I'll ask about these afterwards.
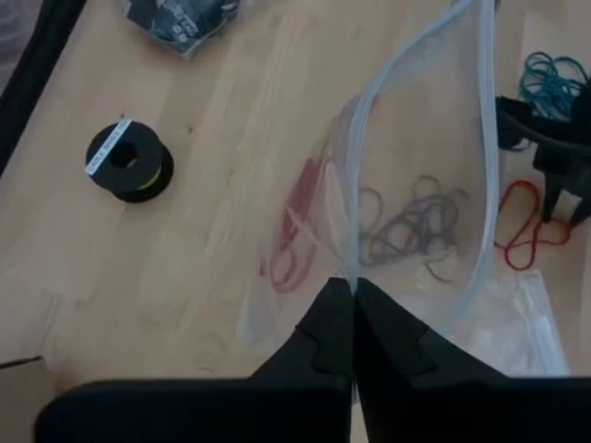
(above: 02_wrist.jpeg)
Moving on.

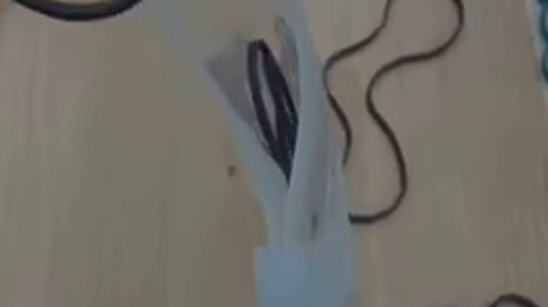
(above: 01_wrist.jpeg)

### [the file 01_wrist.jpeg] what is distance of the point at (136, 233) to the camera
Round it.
11 inches

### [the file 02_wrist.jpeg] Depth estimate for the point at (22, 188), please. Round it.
15 inches

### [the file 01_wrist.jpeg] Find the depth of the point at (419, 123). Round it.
13 inches

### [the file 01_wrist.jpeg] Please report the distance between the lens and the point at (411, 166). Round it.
12 inches

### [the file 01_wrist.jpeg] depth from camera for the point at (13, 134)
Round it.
12 inches

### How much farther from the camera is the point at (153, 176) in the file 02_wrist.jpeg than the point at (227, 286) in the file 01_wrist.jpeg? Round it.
3 inches

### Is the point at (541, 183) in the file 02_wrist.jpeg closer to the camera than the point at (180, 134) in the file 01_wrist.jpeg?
No

